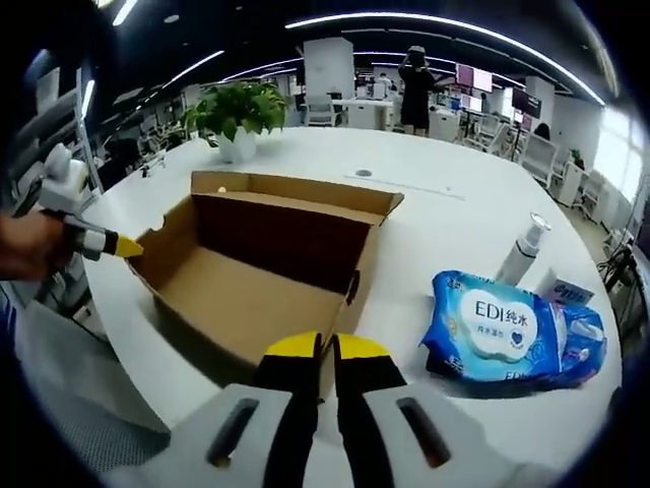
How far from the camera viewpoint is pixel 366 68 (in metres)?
4.382

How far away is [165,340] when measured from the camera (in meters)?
0.194

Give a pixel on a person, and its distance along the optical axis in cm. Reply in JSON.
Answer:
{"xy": [414, 76], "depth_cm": 179.2}

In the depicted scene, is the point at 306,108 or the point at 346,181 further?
the point at 306,108

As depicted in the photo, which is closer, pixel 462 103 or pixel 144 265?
pixel 144 265

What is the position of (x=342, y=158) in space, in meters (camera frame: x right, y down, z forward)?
(0.051, -0.248, 0.612)

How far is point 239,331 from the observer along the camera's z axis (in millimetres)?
208

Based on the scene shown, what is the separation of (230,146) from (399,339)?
2.394 feet

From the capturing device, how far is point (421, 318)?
21.0 centimetres

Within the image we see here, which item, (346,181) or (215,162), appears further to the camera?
(215,162)

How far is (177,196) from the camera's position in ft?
1.704

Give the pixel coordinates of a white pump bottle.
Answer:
[520, 249]

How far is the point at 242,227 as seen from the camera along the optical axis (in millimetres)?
283

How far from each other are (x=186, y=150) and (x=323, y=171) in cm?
112.8

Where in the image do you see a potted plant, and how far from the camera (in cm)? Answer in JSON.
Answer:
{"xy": [239, 106], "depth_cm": 53.0}

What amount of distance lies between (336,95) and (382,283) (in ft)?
17.832

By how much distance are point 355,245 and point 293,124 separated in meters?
4.566

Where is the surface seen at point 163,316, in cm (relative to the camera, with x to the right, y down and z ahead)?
(-22.7, 10.7, 22.0)

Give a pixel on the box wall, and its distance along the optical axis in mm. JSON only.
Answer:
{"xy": [289, 240], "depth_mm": 260}

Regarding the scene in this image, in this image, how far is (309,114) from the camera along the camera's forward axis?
304.2 centimetres

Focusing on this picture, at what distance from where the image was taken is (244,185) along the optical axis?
40.7 cm
